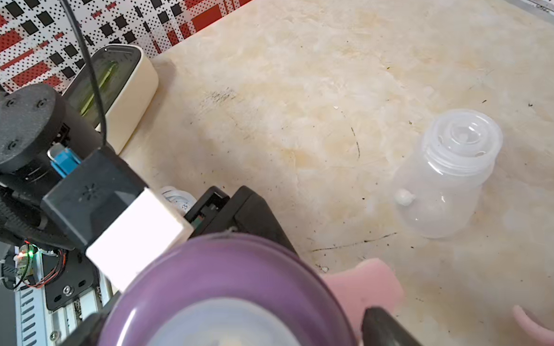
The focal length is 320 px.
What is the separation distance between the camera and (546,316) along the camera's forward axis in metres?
0.341

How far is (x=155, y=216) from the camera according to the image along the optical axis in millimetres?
115

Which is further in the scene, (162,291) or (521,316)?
(521,316)

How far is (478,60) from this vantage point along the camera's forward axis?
49.8 cm

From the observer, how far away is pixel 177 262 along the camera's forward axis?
0.078 m

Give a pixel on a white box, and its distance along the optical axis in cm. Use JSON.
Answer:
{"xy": [119, 85], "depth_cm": 47.4}

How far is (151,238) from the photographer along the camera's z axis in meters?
0.113

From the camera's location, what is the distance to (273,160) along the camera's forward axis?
454 mm

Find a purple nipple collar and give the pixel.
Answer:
[224, 334]

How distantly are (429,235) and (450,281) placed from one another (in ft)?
0.150

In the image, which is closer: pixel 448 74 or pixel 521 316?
pixel 521 316

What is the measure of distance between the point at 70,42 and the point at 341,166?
1.766 ft

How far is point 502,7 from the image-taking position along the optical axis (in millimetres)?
542

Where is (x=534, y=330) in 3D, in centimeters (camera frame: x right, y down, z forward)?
(22.6, 13.0, 32.6)

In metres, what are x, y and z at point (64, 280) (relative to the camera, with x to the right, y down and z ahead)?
(-0.282, 0.133, 0.388)

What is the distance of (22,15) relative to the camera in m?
0.475

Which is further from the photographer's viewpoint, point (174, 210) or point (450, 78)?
point (450, 78)

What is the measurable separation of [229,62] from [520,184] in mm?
439

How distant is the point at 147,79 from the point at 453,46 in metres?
0.487
